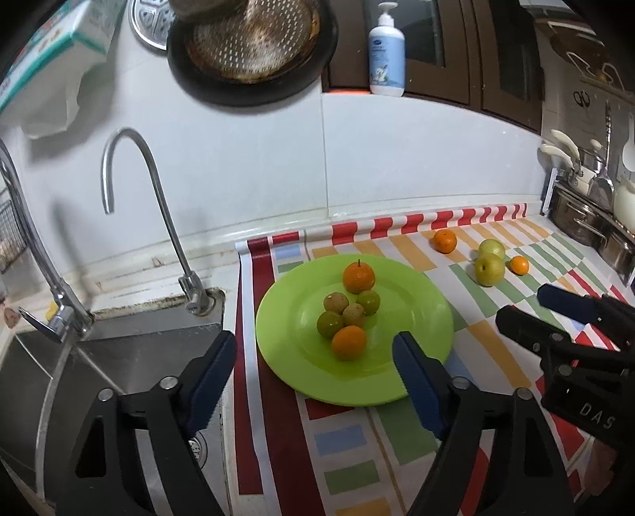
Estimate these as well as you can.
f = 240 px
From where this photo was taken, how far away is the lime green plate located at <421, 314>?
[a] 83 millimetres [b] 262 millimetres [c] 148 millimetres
b

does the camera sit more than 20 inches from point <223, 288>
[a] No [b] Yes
a

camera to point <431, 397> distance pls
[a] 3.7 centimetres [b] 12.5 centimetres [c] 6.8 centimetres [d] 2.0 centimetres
c

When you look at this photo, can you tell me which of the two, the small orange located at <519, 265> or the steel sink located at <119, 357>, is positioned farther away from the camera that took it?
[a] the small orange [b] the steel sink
a

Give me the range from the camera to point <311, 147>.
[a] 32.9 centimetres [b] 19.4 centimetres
a

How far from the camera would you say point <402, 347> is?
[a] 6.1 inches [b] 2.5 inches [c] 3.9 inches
c

